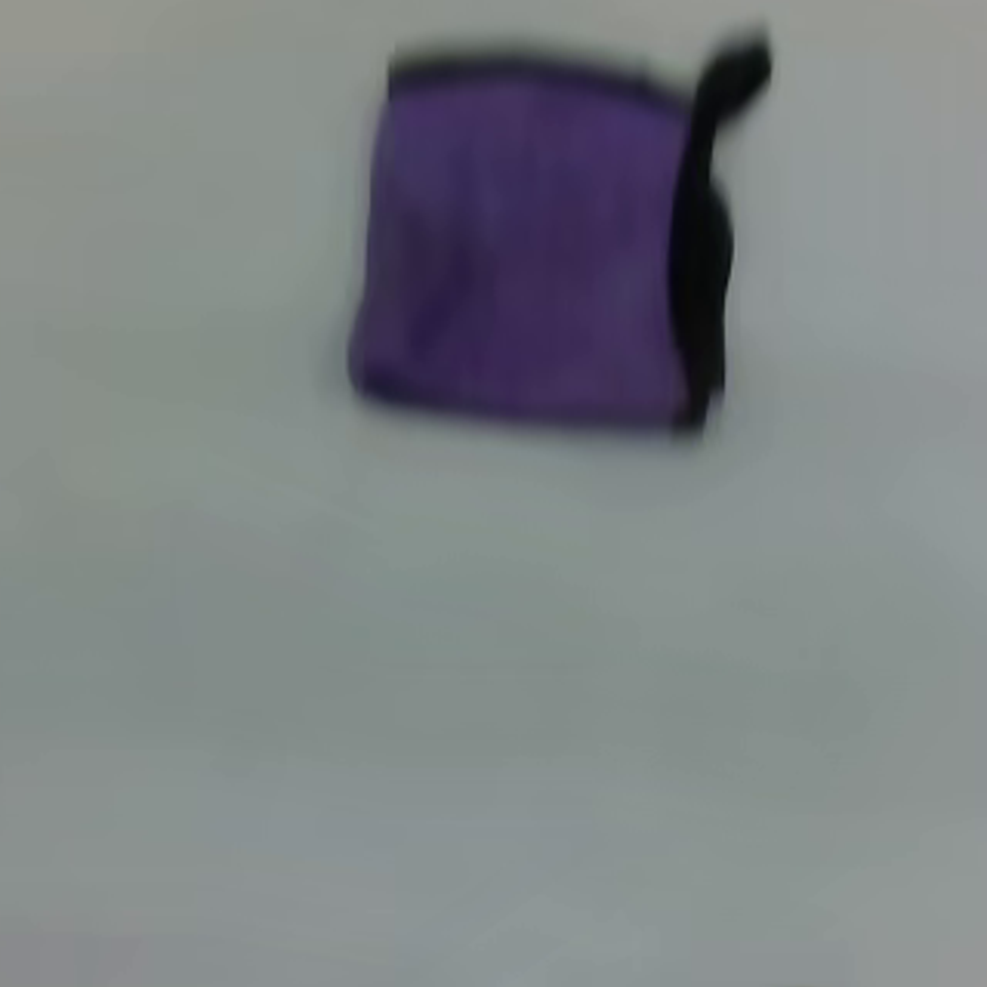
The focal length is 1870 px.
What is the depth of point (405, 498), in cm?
53.4
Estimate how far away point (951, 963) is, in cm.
47.2
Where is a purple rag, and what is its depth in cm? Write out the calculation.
Pixel: (550, 223)
Edges: (372, 197), (733, 241)
Apparent span = √((733 − 372)² + (241 − 197)²) = 364 px
Actual span ≈ 10.9 cm
Depth = focal length × actual span ÷ apparent span = 1870 × 10.9 ÷ 364 = 56.0 cm
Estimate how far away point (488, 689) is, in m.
0.508
